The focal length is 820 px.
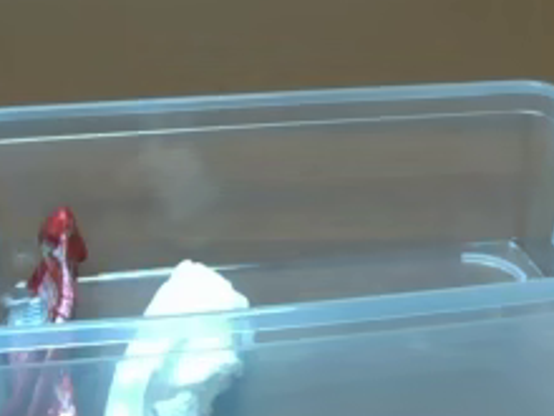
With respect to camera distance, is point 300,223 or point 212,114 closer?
point 212,114

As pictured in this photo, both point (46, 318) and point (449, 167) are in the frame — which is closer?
point (46, 318)

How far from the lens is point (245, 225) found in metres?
0.46

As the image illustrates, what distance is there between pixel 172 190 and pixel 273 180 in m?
0.06

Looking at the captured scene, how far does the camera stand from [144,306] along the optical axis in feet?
1.42

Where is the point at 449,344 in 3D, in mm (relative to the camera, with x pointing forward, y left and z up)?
(294, -62, -48)

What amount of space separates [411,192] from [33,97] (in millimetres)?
313

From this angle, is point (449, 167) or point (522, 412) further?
point (449, 167)

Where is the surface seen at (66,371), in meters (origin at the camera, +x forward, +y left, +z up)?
(0.276, 0.070, -0.054)

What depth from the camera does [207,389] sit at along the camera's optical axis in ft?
0.95

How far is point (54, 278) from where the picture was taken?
1.253 ft

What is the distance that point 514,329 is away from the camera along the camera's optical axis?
11.66 inches

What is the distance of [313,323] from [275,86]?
37.9 centimetres

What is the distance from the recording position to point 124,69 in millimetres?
614

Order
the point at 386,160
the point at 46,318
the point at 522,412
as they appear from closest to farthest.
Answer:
1. the point at 522,412
2. the point at 46,318
3. the point at 386,160

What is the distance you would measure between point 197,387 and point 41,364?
0.176ft

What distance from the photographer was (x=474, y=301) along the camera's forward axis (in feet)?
0.93

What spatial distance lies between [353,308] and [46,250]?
6.96 inches

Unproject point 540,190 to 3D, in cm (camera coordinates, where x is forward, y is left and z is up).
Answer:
(45.3, -14.7, 1.0)

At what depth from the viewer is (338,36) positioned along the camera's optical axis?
0.61 m

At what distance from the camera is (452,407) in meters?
0.32

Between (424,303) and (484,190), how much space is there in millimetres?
203

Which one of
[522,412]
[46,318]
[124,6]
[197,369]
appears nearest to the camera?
[197,369]
